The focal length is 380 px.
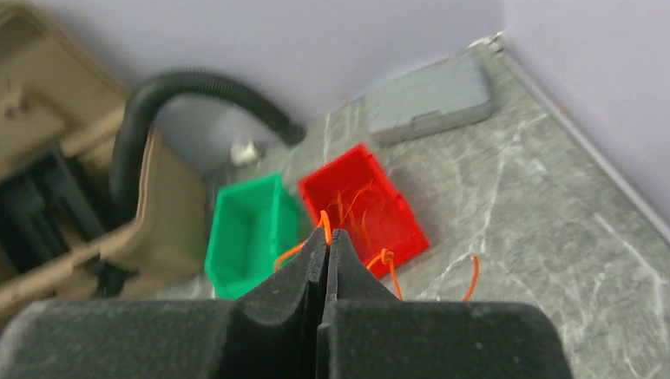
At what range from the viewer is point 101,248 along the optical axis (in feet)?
1.711

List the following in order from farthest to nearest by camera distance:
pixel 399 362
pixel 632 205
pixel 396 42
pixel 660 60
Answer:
pixel 396 42 → pixel 632 205 → pixel 660 60 → pixel 399 362

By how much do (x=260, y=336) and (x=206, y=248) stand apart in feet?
2.222

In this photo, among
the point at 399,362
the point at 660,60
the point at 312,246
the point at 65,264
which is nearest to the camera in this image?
the point at 399,362

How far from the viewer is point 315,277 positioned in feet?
0.304

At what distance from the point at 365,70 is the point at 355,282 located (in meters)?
0.670

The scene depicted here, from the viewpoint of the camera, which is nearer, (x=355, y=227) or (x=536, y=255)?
(x=536, y=255)

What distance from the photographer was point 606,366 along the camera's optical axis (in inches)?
14.75

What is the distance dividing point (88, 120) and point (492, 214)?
695 millimetres

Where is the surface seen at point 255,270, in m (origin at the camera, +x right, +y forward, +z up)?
(-0.129, 0.617, -0.131)

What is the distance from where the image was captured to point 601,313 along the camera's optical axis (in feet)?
1.312

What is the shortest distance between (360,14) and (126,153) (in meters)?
0.454

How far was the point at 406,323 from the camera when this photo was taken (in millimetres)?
32

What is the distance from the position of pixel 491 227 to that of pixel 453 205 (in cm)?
6.3

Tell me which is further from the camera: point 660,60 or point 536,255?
point 536,255

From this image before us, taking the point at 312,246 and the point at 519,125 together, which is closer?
the point at 312,246

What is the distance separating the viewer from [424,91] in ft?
2.020

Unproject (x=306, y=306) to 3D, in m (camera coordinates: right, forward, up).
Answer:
(-0.006, 0.075, -0.023)

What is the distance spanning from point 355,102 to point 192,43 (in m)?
0.308

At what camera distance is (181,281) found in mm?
667

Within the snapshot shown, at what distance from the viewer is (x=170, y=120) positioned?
0.705 meters

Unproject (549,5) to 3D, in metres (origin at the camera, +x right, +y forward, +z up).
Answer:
(0.296, 0.505, 0.253)

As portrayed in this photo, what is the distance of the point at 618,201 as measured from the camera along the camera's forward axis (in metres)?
0.453
